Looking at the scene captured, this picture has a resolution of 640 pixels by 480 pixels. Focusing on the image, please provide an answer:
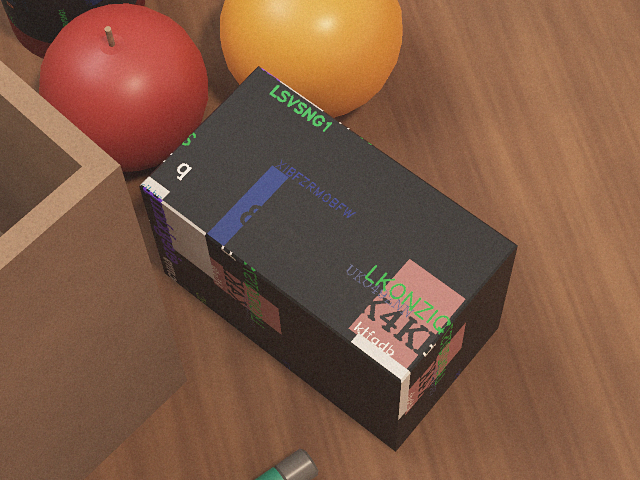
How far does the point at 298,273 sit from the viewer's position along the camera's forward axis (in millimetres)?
474

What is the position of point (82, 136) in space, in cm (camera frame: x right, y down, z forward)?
(-6.7, -2.9, 39.0)

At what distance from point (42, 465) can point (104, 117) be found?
0.136 m

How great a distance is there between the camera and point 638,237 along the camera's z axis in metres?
0.560

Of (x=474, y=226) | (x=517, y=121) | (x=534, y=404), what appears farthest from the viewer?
(x=517, y=121)

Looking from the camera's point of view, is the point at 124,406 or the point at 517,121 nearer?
the point at 124,406

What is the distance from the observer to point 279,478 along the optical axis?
1.662ft

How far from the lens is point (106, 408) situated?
0.492m

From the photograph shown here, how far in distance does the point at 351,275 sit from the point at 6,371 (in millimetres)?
124

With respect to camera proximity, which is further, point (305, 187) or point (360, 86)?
point (360, 86)

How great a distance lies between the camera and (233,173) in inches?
19.37

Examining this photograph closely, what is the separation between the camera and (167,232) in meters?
0.511

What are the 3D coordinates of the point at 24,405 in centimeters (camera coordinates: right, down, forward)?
(-9.4, 5.3, 43.8)

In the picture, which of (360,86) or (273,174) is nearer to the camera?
(273,174)

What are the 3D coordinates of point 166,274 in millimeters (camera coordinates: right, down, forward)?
(-62, 14, 557)

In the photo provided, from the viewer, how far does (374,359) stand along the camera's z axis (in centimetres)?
45.9

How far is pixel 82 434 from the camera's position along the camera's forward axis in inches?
19.32

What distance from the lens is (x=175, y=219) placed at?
49.2cm

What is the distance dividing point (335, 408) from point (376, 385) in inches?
2.30

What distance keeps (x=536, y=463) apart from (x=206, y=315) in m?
0.141

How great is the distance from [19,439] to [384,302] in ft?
0.424

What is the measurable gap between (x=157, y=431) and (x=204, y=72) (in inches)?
5.68

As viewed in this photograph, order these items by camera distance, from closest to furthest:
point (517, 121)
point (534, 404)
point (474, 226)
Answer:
point (474, 226)
point (534, 404)
point (517, 121)
